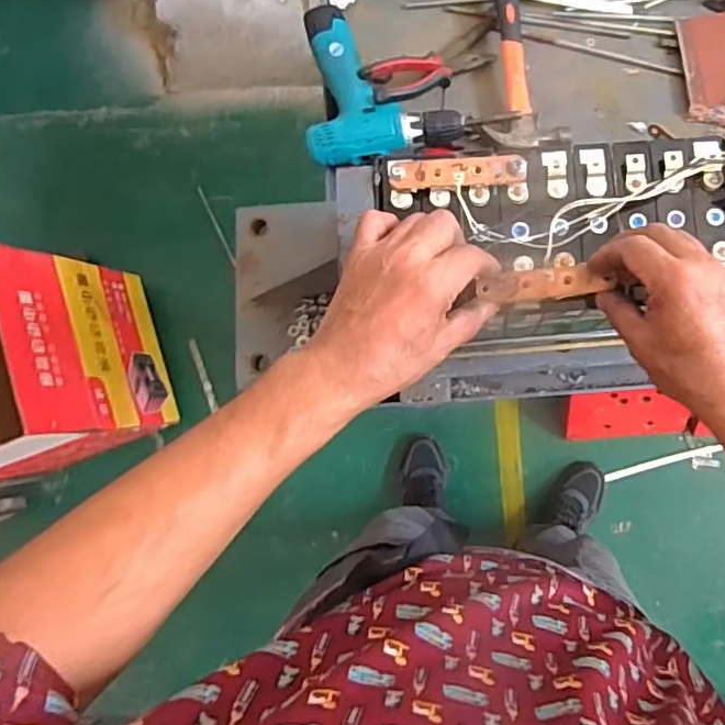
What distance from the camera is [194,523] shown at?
365 millimetres

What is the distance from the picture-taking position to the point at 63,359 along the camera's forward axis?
1243 millimetres

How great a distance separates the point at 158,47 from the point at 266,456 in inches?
61.92

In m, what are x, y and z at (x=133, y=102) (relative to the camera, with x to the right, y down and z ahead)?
(-0.535, -0.657, 1.626)

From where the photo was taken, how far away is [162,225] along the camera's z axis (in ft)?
5.345

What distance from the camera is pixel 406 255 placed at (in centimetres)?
38.2

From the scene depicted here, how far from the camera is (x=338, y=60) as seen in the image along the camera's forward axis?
73.6 cm

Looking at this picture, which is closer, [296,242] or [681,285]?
[681,285]

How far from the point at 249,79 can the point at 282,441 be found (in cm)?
140.6

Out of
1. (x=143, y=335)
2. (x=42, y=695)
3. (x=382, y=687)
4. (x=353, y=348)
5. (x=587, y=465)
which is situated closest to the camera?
(x=382, y=687)

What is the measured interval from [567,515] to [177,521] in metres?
1.105

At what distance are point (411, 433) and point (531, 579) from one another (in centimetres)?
104.6

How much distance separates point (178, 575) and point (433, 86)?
616mm

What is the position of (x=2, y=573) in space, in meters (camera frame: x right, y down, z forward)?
(-0.161, 0.096, 0.354)

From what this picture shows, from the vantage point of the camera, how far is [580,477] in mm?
1316

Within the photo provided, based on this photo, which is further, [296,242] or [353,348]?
[296,242]

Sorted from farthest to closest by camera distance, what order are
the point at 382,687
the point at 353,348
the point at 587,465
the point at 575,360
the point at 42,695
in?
the point at 587,465, the point at 575,360, the point at 353,348, the point at 42,695, the point at 382,687

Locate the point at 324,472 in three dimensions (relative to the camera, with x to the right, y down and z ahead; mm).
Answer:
(-58, 237, 1477)

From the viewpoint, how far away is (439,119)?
708 millimetres

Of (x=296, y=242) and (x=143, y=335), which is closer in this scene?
(x=296, y=242)

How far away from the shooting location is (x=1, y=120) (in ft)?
5.593

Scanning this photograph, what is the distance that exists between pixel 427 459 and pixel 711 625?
0.738 metres

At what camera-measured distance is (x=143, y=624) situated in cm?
36.8
